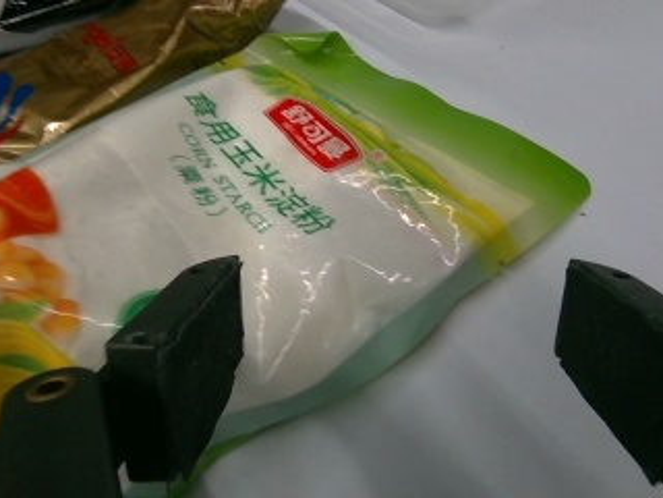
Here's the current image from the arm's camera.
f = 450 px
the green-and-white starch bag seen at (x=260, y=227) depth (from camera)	13.9 cm
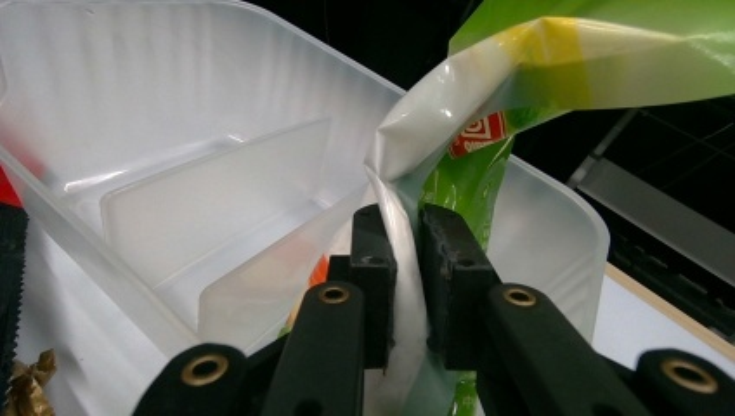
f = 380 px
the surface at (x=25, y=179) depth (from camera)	14.1 cm
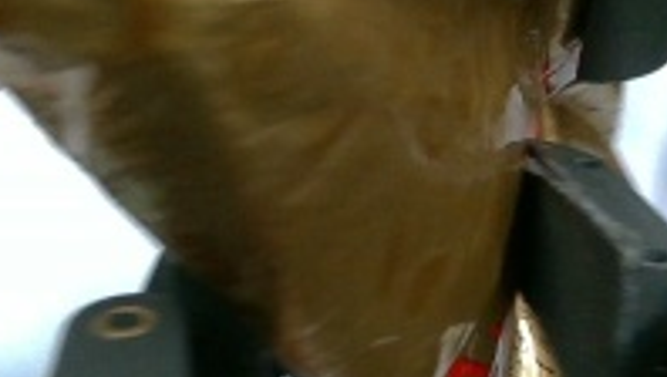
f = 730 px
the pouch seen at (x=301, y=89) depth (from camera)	4.9 cm
